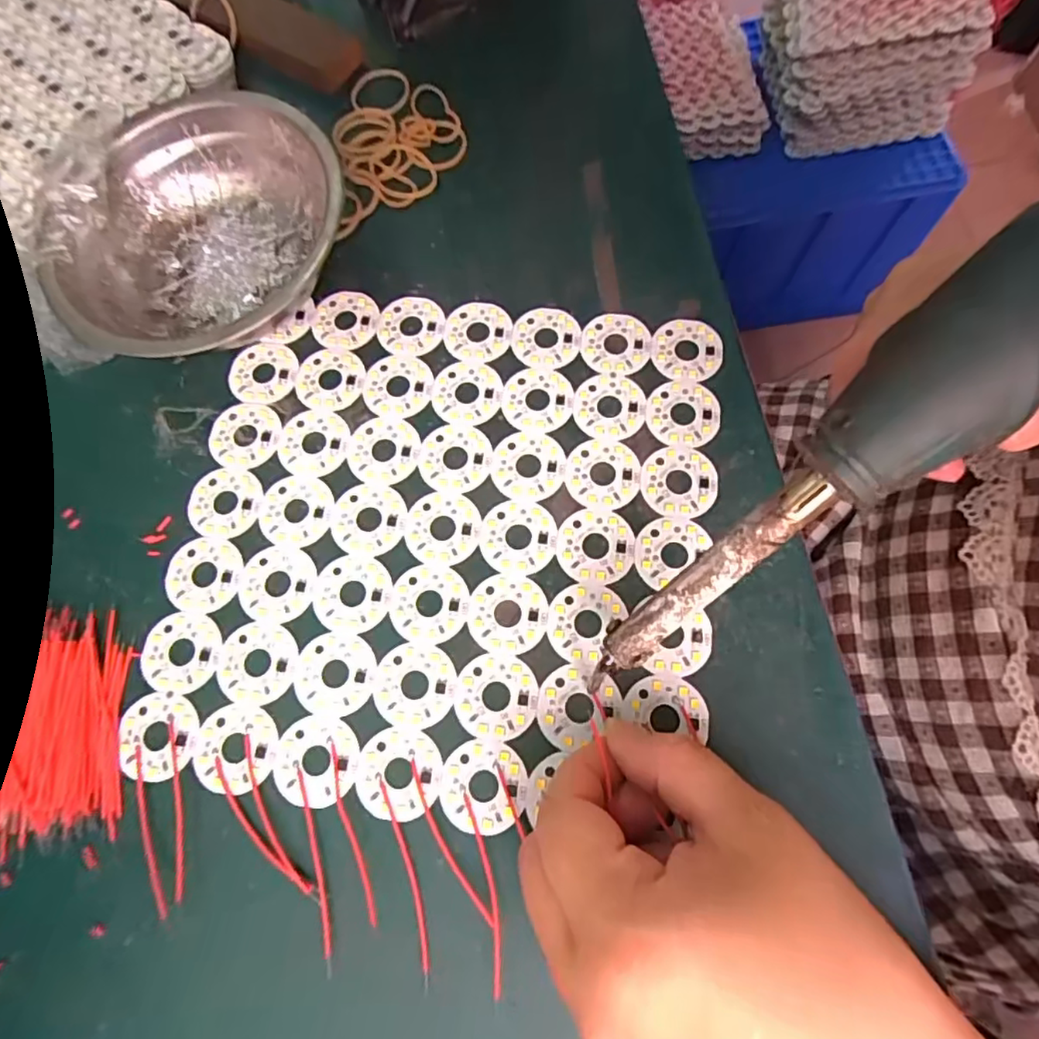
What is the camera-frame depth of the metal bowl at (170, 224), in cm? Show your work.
Edge pixels: (34, 224), (339, 224)
True size across the line of sight ≈ 13.3 cm
Size in pixels = 339 - 34 = 305 px
Focal length ≈ 600 px
Depth = focal length · true size / size in pixels = 600 · 13.3 / 305 = 26.2 cm
